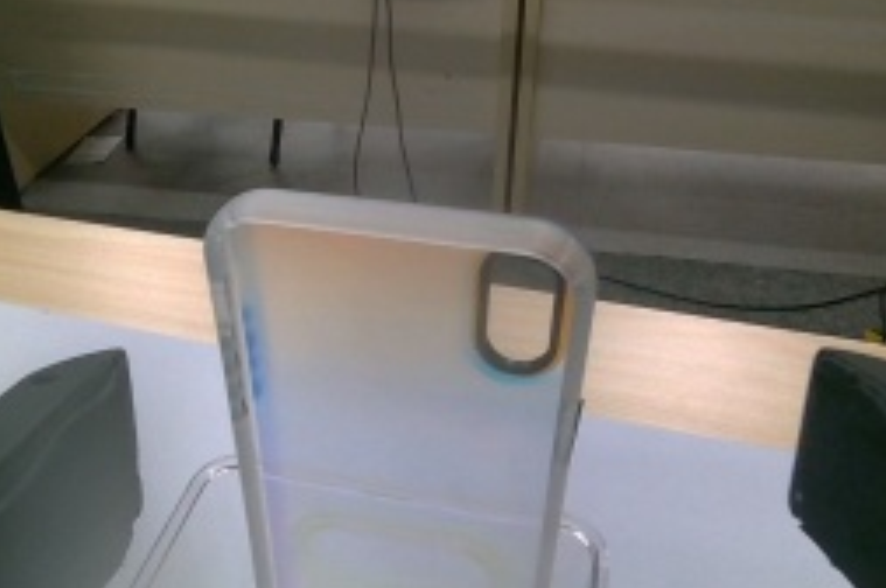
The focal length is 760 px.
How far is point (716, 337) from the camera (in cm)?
36.5
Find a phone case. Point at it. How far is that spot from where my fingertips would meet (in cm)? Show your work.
Where the fingertips would meet: pixel (458, 379), depth ≈ 11.2 cm
Phone case: pixel (407, 362), depth ≈ 15.5 cm
Ahead = object depth - fingertip depth = 15.5 - 11.2 = 4.3 cm
Right of the fingertips ≈ -0.7 cm
Down from the fingertips ≈ -0.1 cm
Straight-line distance = √(ahead² + right² + down²) = √(4.3² + (-0.7)² + (-0.1)²) = 4.4 cm
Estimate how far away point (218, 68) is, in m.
1.430
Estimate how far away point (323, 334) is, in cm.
15.5
